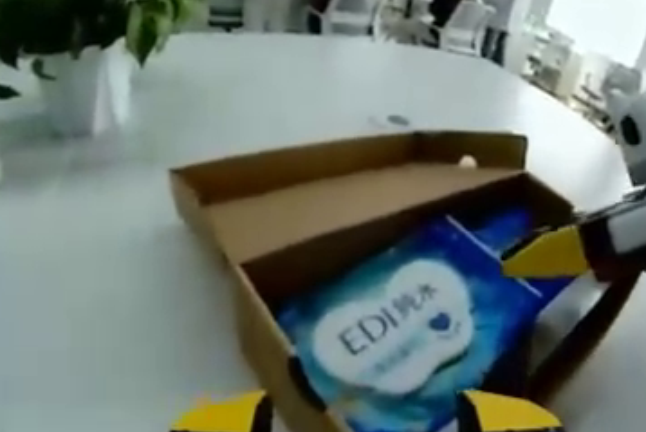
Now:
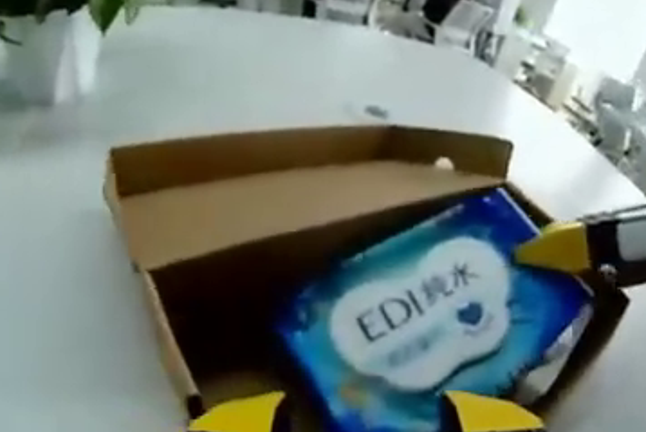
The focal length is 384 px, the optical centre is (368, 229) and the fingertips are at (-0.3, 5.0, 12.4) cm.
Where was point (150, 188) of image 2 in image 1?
[221, 199]
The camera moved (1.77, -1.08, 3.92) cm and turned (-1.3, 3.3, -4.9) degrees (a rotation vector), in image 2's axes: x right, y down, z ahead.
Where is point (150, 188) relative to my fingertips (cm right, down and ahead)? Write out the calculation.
In image 1: (221, 199)
Lens distortion: too large to triangulate
Estimated depth ≈ 27.0 cm
Right of the camera ≈ -17.5 cm
Down from the camera ≈ -3.3 cm
From the fingertips = (right, down, depth) - fingertips = (-17.5, -3.3, 27.0) - (-0.3, 5.0, 12.4) = (-17.2, -8.3, 14.6) cm
Between the fingers? no
